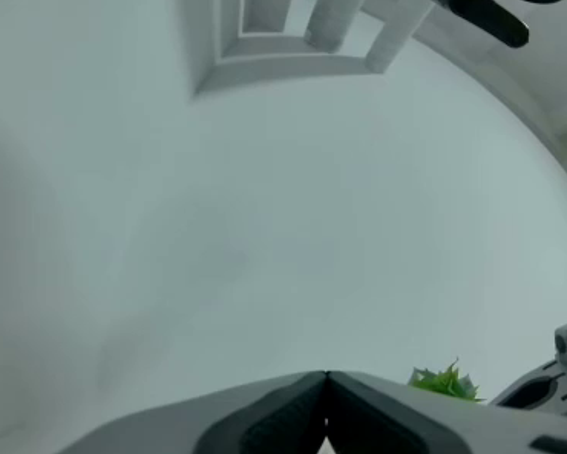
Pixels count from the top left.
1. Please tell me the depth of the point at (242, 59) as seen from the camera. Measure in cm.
64.1cm.
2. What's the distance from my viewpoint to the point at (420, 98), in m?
Estimated at 0.731m.
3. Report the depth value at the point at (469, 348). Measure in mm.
I'd estimate 477mm.
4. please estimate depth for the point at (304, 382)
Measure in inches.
Somewhere near 3.4in.
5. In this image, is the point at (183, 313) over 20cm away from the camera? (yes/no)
Yes
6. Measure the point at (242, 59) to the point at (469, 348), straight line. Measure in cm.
Close to 109.2cm.
